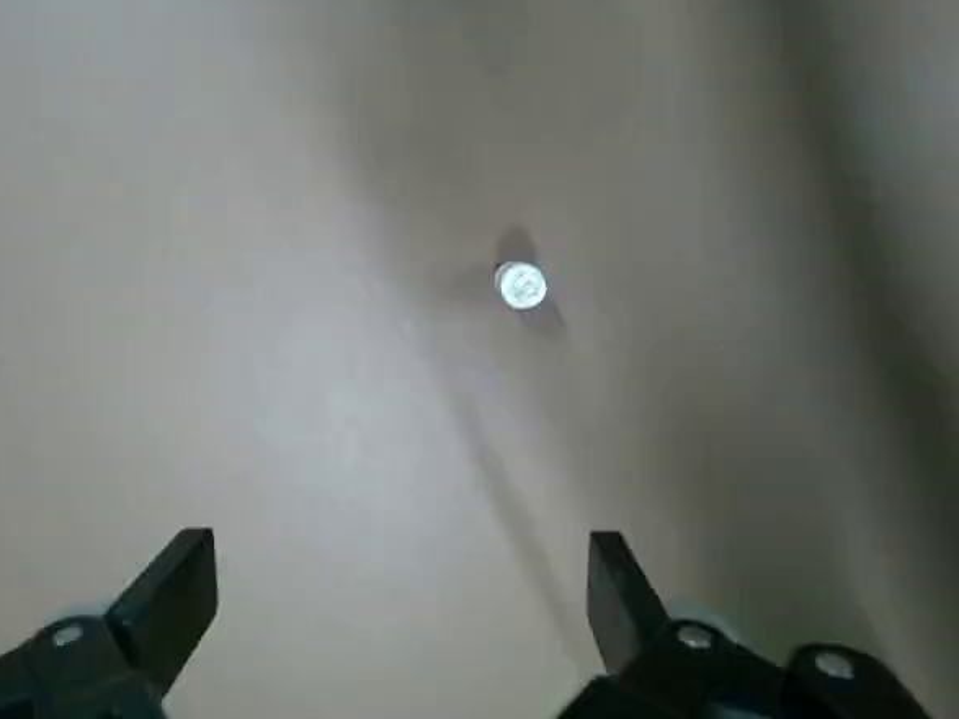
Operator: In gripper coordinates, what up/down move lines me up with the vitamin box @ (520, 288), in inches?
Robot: up by 1.8 inches
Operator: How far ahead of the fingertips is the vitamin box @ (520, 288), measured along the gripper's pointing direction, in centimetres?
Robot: about 32.8 centimetres
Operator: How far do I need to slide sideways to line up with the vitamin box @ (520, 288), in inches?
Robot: right by 2.5 inches
